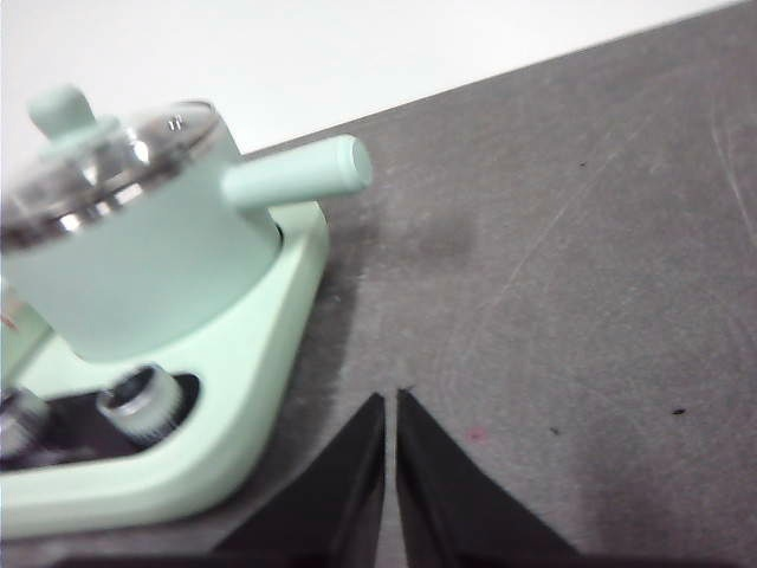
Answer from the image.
(1) How far is the lid @ (69,194) from the end of the gripper fingers in centimetres? Round it.
Solution: 22
